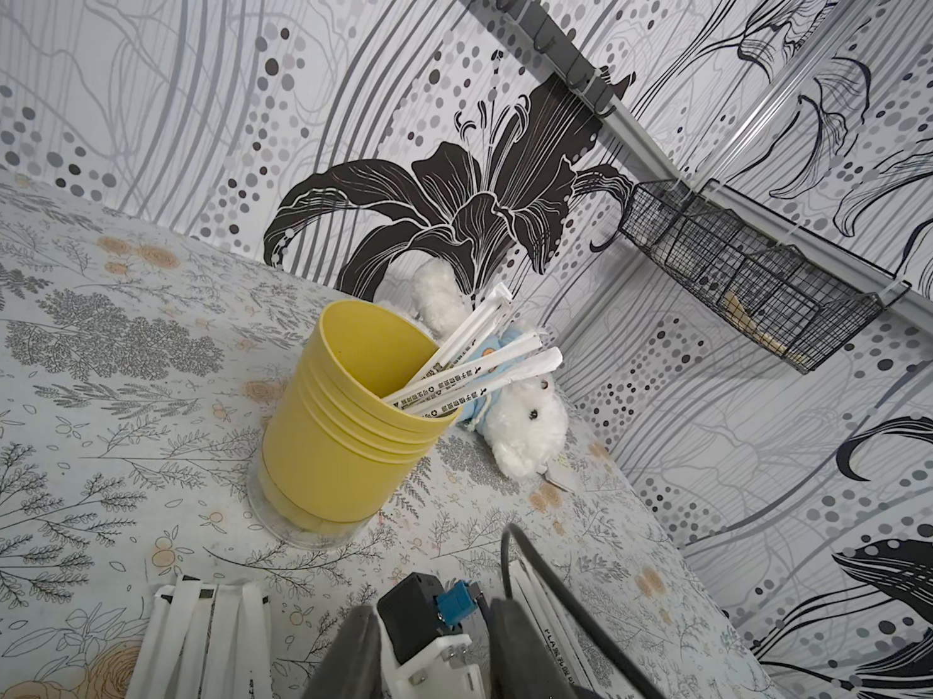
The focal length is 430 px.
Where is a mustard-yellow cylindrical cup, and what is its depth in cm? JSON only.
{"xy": [345, 446], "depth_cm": 26.8}
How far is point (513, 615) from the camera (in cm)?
8.7
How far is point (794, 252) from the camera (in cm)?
67.5
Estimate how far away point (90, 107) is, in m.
0.458
